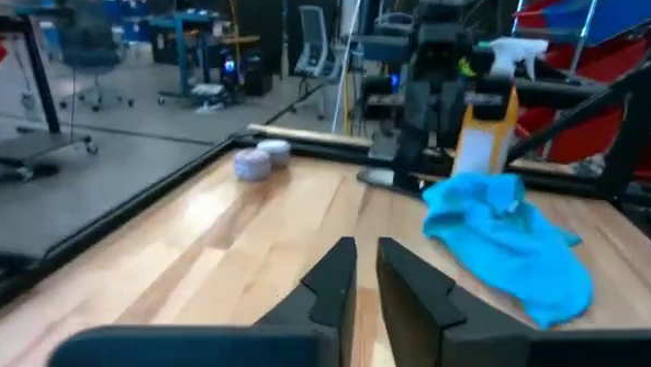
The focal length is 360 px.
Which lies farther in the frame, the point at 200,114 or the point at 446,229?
the point at 200,114

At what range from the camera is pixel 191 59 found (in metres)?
4.272

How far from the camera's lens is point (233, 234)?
1.533ft

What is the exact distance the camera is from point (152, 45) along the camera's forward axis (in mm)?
4567

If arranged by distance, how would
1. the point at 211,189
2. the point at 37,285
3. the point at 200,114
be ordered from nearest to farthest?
1. the point at 37,285
2. the point at 211,189
3. the point at 200,114

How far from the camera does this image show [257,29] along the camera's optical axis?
4365 mm

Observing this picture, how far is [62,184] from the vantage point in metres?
2.195

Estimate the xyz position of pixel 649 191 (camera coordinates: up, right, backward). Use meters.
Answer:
(-0.016, 0.609, -0.645)

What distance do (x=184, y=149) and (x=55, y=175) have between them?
2.859 ft

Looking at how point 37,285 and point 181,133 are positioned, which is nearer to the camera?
point 37,285

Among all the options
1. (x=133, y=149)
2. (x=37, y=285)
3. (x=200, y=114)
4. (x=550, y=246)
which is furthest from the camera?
(x=200, y=114)

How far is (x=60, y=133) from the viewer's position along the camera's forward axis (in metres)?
2.688

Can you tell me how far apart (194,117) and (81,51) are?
1189mm

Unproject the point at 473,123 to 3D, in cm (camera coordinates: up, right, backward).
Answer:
(9.0, 22.3, -53.0)

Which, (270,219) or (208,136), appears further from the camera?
(208,136)

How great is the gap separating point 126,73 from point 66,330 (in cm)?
517.5

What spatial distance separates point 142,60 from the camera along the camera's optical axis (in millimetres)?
4757

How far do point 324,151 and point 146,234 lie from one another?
0.386 meters

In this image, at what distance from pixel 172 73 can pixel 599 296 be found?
16.896ft

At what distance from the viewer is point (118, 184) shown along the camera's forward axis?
2.251 meters

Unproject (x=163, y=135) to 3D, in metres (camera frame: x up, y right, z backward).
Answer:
(0.416, -1.421, -3.142)

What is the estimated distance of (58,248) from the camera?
1.269ft

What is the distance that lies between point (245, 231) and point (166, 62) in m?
4.891
